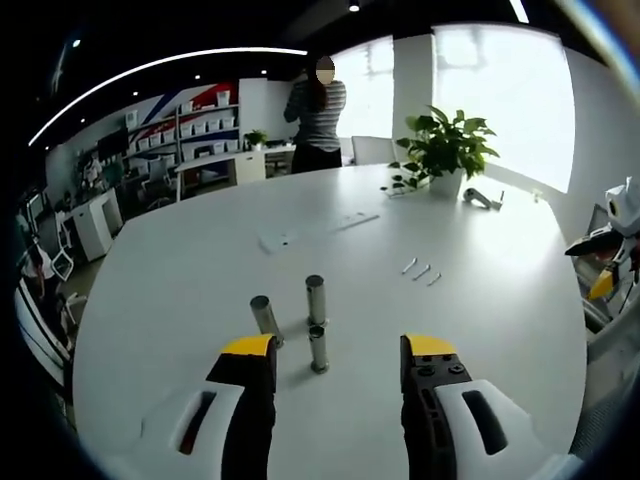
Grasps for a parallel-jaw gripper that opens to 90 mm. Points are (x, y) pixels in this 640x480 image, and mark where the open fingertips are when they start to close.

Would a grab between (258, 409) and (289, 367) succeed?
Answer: No

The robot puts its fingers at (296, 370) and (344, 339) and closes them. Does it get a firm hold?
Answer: Yes

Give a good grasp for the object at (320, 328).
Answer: [[299, 352], [338, 349]]

